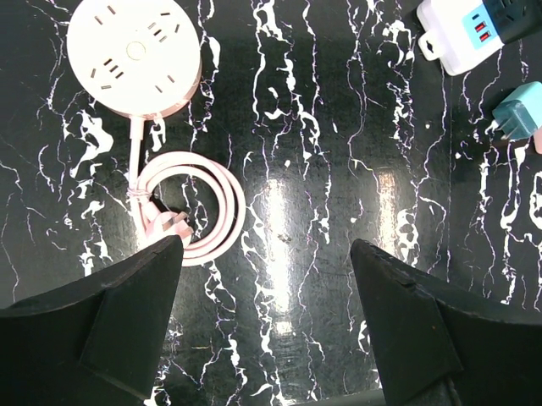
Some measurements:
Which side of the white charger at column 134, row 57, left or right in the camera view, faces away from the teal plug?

Left

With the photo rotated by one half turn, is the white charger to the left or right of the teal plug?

Right

